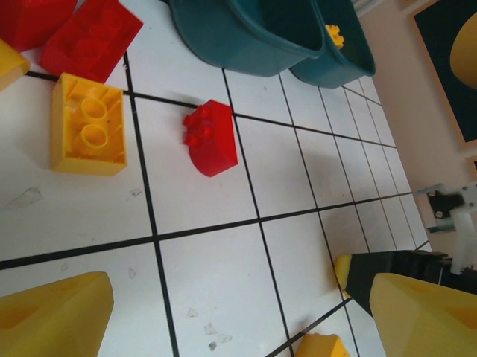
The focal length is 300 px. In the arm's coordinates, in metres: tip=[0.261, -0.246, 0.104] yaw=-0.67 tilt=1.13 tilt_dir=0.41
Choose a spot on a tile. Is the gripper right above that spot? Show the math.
Tile: at (222, 297)
Going straight down, the gripper lands at: (115, 302)
Gap right in the image ≈ 0.075 m
Gap up in the image ≈ 0.007 m
Image right, in the arm's axes = (cos(yaw), sin(yaw)) = (cos(-0.67), sin(-0.67)) = (0.784, -0.621)
Image up, in the arm's axes = (-sin(yaw), cos(yaw)) = (0.621, 0.784)
Move = gap right × image right + gap up × image up = 0.075 × (0.784, -0.621) + 0.007 × (0.621, 0.784) = (0.063, -0.041) m
New position = tip + move = (0.261, -0.246) + (0.063, -0.041) = (0.324, -0.287) m
Length of the move = √(0.063² + (-0.041)²) = 0.075 m
Lined up (within 0.02 m)? 0.075 ≥ 0.02, so no
